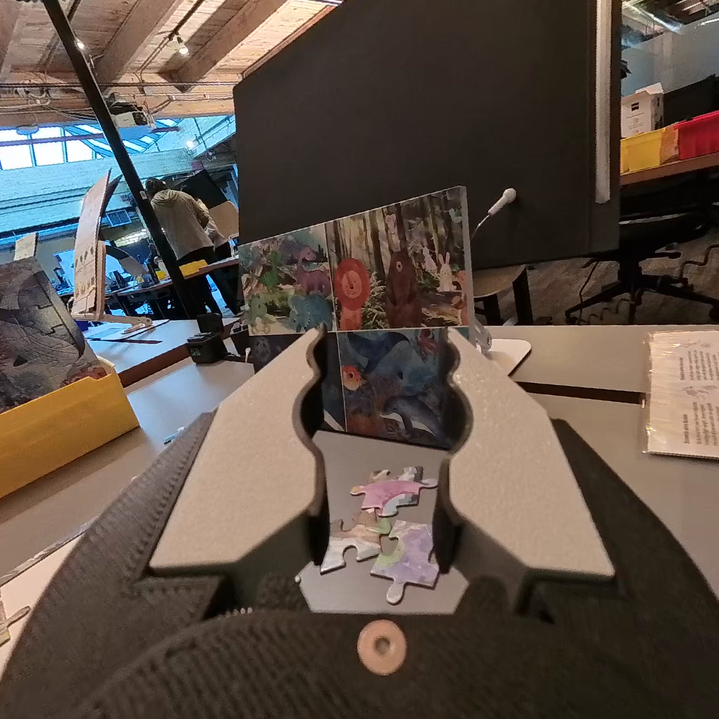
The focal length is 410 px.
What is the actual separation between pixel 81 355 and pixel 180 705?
71.6cm

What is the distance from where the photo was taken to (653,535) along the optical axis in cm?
6.4

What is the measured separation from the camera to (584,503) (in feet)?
0.23

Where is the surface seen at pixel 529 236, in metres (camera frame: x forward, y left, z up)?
(0.318, -0.137, 0.098)

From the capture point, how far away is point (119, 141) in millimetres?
1623

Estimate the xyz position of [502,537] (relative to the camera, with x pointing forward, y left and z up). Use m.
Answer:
(0.065, -0.024, -0.029)

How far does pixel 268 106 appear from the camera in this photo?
519mm

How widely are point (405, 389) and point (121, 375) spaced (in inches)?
30.04

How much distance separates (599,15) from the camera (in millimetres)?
275

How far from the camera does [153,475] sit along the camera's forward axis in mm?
80

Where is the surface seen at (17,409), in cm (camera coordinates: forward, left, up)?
(54.8, 43.2, -6.5)

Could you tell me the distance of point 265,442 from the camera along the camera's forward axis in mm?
86

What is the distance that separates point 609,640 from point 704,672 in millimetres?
11

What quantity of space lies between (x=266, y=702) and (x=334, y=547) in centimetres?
27.3

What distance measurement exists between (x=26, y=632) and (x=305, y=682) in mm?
40

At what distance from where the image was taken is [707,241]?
2.72m

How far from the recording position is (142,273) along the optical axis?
459.4 cm

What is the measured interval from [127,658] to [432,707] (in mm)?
39
